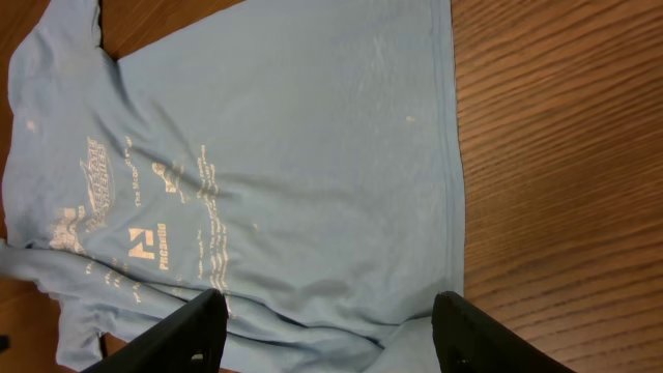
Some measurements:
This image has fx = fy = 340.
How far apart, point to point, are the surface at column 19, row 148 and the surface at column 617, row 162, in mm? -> Straight line: 727 mm.
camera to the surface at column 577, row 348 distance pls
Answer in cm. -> Estimated at 24.4 cm.
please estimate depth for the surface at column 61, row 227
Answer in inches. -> 18.7 in.
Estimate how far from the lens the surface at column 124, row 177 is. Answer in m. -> 0.420 m or so.
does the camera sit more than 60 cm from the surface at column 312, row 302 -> no
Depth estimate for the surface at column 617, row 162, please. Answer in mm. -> Somewhere near 229 mm.
